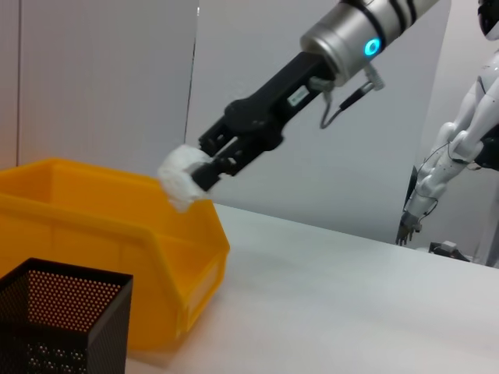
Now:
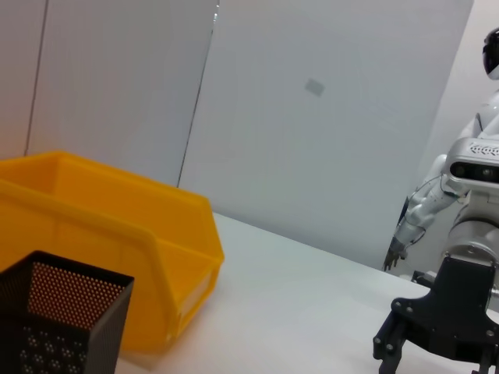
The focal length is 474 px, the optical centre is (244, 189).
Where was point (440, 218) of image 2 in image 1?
[451, 187]
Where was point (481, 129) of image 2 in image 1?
[484, 92]
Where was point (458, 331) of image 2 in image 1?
moved
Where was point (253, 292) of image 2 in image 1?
[263, 279]
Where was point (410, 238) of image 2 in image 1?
[423, 210]
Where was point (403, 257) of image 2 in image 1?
[418, 230]
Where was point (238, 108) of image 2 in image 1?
[231, 96]
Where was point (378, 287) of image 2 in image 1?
[392, 261]
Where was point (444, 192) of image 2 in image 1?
[452, 160]
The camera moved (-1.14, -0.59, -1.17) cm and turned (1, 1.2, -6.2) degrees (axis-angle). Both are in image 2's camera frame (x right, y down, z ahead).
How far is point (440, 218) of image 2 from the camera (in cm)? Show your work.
Match in image 1: (451, 187)
Lens distortion: small
Without the rotation = (451, 187) rotated by (-1, -1.2, 6.2) degrees = (438, 217)
Disparity in x = 438 − 440 = -2 px, too small to triangulate
Depth by eye ≈ 252.1 cm
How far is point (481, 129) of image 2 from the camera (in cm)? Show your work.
Match in image 1: (484, 92)
Lens distortion: small
Without the rotation = (484, 92) rotated by (-1, -1.2, 6.2) degrees = (479, 127)
Disparity in x = 479 − 481 = -2 px, too small to triangulate
Depth by eye ≈ 195.4 cm
